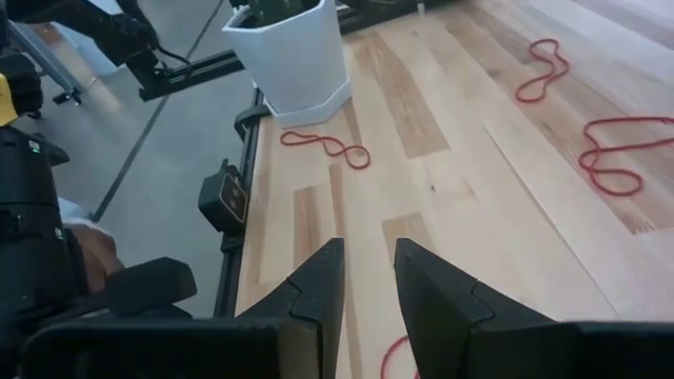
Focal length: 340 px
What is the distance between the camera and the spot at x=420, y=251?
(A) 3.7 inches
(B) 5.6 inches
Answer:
A
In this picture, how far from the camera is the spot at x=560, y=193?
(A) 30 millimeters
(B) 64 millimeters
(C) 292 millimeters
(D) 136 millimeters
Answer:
C
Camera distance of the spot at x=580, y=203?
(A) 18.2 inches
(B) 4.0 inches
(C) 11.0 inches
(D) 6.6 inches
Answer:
C
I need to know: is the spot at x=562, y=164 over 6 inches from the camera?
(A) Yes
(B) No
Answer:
A
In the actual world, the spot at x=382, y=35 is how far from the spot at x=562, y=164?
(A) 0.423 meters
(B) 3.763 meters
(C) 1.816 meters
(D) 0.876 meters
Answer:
A
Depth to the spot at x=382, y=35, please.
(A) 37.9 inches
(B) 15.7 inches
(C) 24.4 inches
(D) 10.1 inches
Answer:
C
